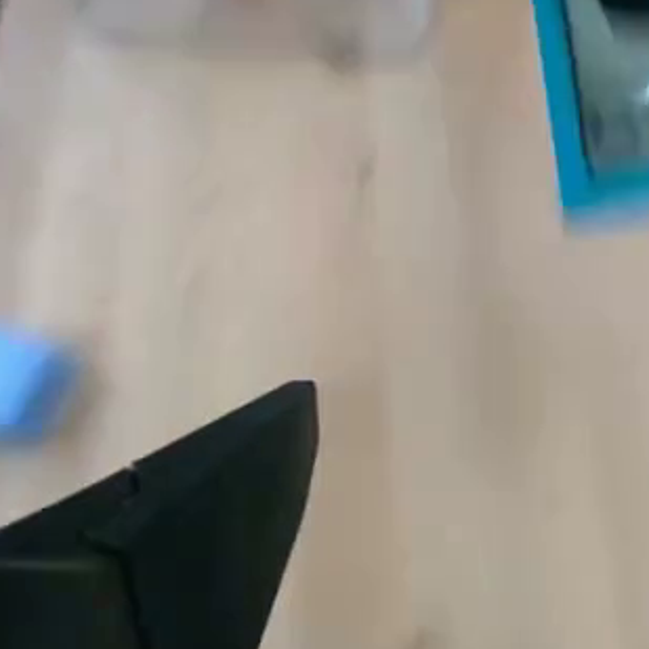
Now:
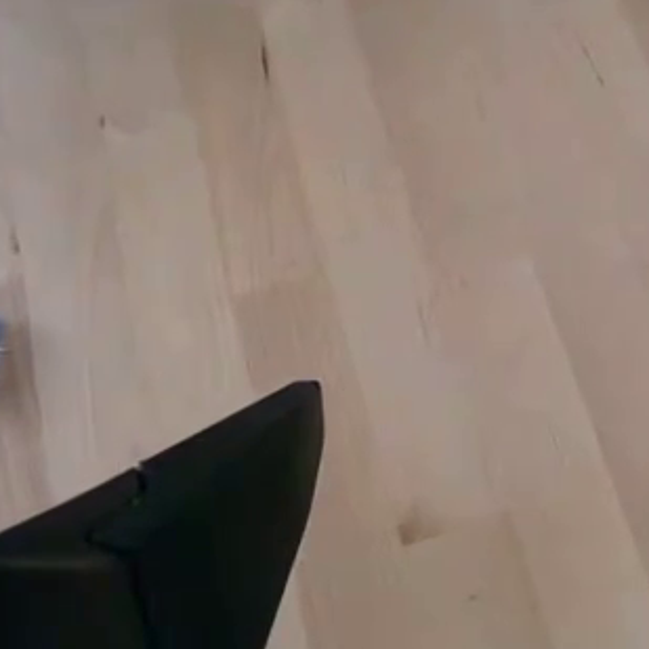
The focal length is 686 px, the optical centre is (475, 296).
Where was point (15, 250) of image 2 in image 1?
[106, 302]
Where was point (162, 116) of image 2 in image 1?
[265, 205]
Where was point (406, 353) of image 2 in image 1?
[441, 474]
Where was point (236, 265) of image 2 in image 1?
[300, 356]
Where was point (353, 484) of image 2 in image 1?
[366, 594]
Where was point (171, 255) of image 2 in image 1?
[243, 334]
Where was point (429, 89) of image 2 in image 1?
[511, 226]
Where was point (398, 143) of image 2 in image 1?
[472, 271]
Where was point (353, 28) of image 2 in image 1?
[452, 158]
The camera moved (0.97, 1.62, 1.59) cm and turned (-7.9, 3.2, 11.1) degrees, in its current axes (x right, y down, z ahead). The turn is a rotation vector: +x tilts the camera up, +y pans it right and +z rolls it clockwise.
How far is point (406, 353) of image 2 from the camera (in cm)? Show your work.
Match in image 1: (441, 474)
Lens distortion: small
With the camera's turn undone = (441, 474) rotated by (7.9, -3.2, -11.1) degrees = (429, 384)
Disparity in y = 384 − 353 = 31 px
Pixels from centre = 384 − 296 = 88 px
Depth = (focal length × move down − pixels from centre × move ahead) ÷ disparity = (686 × 1.62 − 88 × 1.59) ÷ 31 = (1111.32 − 139.92) ÷ 31 = 971.4 ÷ 31 = 31.3 cm
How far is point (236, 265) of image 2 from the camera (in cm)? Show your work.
Match in image 1: (300, 356)
Lens distortion: small
With the camera's turn undone = (300, 356) rotated by (7.9, -3.2, -11.1) degrees = (266, 299)
Disparity in y = 299 − 265 = 34 px
Pixels from centre = 299 − 296 = 3 px
Depth = (focal length × move down − pixels from centre × move ahead) ÷ disparity = (686 × 1.62 − 3 × 1.59) ÷ 34 = (1111.32 − 4.77) ÷ 34 = 1106.55 ÷ 34 = 32.5 cm
